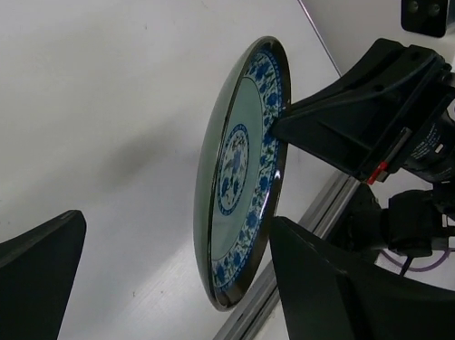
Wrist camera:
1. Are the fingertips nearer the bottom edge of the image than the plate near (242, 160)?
yes
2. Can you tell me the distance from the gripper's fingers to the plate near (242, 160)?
85 mm
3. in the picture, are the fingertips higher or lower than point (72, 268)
higher
